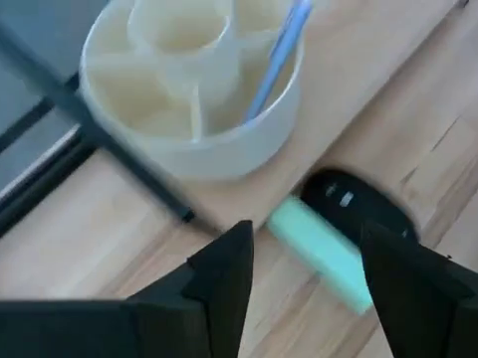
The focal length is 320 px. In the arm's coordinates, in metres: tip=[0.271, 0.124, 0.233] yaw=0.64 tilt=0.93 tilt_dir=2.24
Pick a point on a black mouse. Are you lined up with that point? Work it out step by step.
Black mouse: at (341, 197)
Going straight down, the gripper lands at: (300, 334)
Error right in the picture ~ 0.042 m
Error up in the picture ~ 0.112 m
Picture right, in the arm's axes = (cos(yaw), sin(yaw)) = (cos(0.64), sin(0.64)) = (0.802, 0.597)
Picture up, in the arm's axes = (-sin(yaw), cos(yaw)) = (-0.597, 0.802)
Move = error right * picture right + error up * picture up = 0.042 * (0.802, 0.597) + 0.112 * (-0.597, 0.802) = (-0.033, 0.115) m
Goal = tip + move = (0.271, 0.124) + (-0.033, 0.115) = (0.238, 0.239) m
Distance to move = sqrt((-0.033)**2 + 0.115**2) = 0.120 m
Lined up (within 0.02 m)? 0.120 >= 0.02, so no
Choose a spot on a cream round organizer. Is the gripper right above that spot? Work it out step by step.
Cream round organizer: at (174, 58)
Going straight down, the gripper lands at: (300, 334)
Error right in the picture ~ -0.078 m
Error up in the picture ~ 0.134 m
Picture right, in the arm's axes = (cos(yaw), sin(yaw)) = (cos(0.64), sin(0.64)) = (0.802, 0.597)
Picture up, in the arm's axes = (-sin(yaw), cos(yaw)) = (-0.597, 0.802)
Move = error right * picture right + error up * picture up = -0.078 * (0.802, 0.597) + 0.134 * (-0.597, 0.802) = (-0.143, 0.061) m
Goal = tip + move = (0.271, 0.124) + (-0.143, 0.061) = (0.128, 0.185) m
Distance to move = sqrt((-0.143)**2 + 0.061**2) = 0.155 m
Lined up (within 0.02 m)? 0.155 >= 0.02, so no
